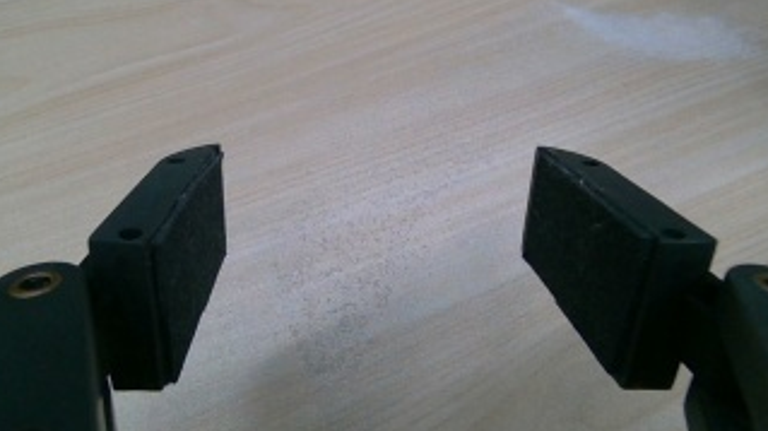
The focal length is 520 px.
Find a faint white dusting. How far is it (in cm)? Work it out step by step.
Position in the image: (665, 34)
Edges: (581, 28), (754, 45)
Apparent size = √((754 - 581)² + (45 - 28)²) = 174 px
Real size ≈ 6.0 cm
Depth = focal length · real size / apparent size = 520 · 6.0 / 174 = 17.9 cm
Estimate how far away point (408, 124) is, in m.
0.167
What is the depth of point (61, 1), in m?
0.211
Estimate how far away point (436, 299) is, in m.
0.132
